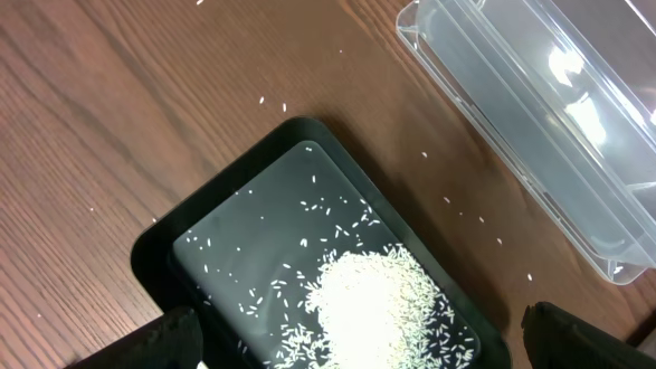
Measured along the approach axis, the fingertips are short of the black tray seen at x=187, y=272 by eighteen centimetres.
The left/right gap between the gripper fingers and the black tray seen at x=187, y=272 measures fifteen centimetres to the left.
